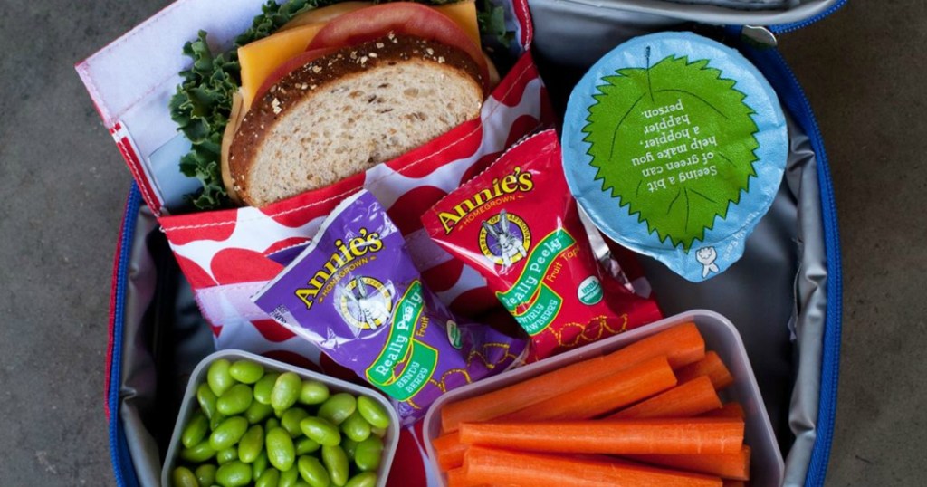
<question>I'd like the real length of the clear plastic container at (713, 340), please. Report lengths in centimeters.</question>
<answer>12.1 cm</answer>
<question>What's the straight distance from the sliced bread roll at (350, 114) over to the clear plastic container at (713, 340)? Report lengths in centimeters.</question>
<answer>16.7 cm</answer>
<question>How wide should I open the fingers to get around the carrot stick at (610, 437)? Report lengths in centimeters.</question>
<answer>1.2 cm</answer>
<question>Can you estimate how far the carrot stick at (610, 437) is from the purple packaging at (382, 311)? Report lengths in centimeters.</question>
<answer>9.3 cm</answer>
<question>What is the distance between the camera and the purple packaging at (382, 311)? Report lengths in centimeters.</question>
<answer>47.5 cm</answer>
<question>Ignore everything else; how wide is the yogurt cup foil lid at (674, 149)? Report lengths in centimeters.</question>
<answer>7.9 cm</answer>
